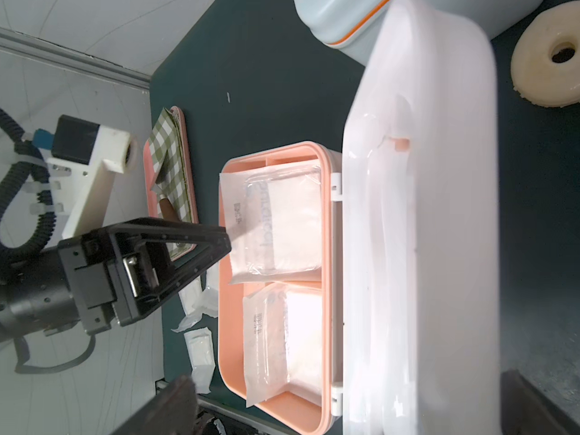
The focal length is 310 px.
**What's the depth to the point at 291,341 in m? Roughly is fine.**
About 0.29 metres from the camera.

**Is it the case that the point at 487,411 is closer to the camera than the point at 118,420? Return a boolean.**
True

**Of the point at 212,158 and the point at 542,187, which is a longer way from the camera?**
Probably the point at 212,158.

